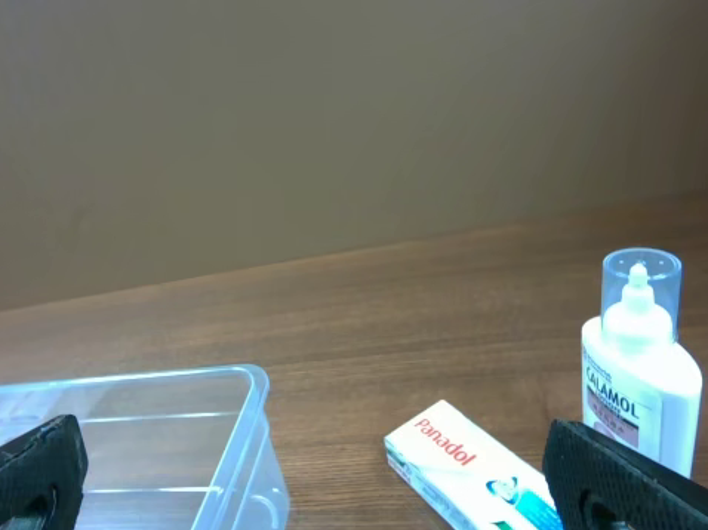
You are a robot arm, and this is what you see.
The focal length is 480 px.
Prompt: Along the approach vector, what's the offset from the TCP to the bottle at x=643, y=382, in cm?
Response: Still 10.0 centimetres.

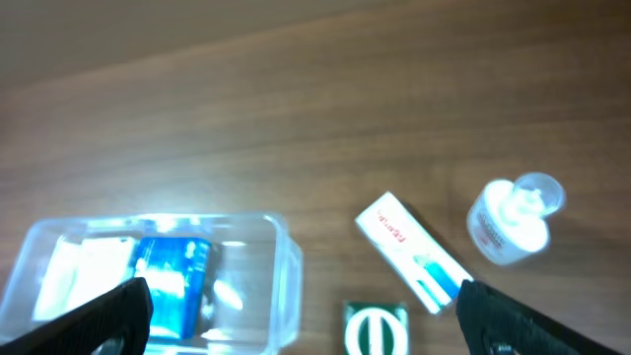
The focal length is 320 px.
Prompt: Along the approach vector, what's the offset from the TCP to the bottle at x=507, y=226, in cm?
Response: Still 13.8 centimetres.

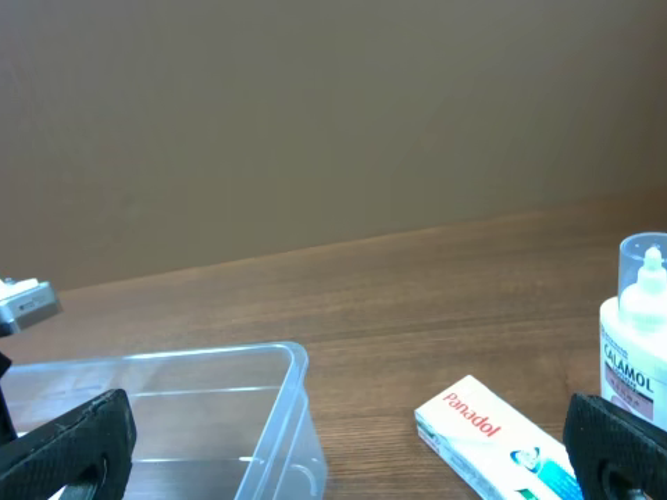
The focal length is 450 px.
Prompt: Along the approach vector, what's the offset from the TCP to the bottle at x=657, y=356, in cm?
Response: Still 10.0 centimetres.

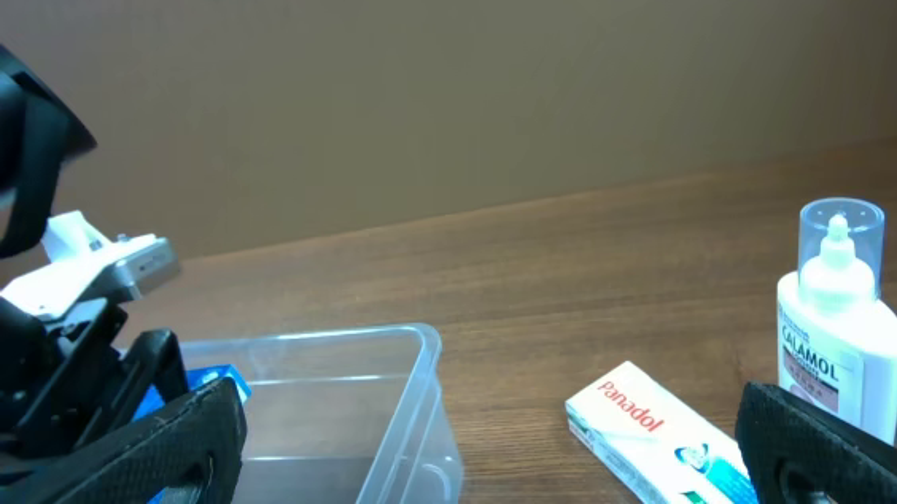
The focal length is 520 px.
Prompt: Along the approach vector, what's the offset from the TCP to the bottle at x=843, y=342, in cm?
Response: Still 10.0 centimetres.

